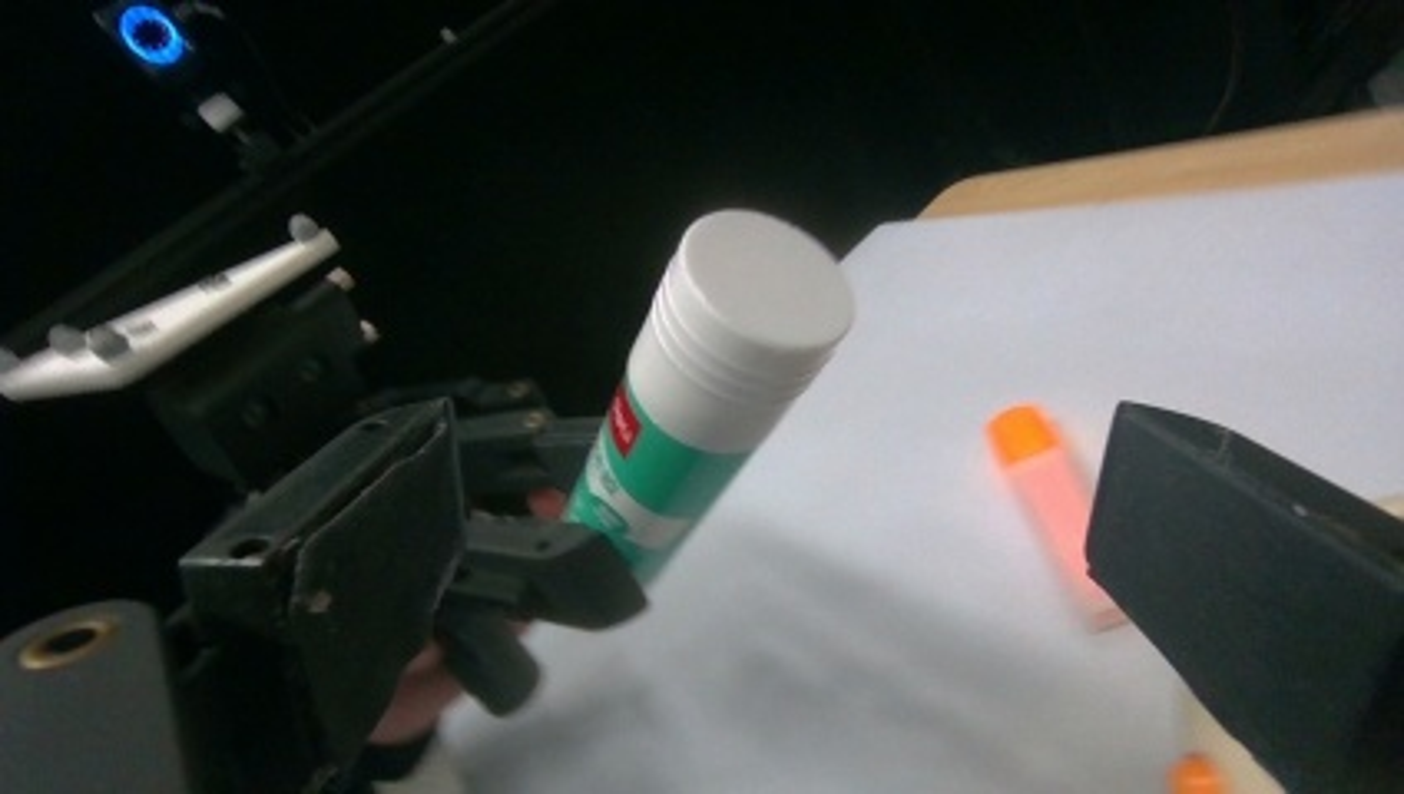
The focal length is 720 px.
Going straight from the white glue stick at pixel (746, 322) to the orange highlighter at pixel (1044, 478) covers 24.8 centimeters.
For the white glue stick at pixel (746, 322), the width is 2.3 centimeters.
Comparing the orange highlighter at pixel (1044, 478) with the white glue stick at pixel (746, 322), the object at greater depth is the orange highlighter.
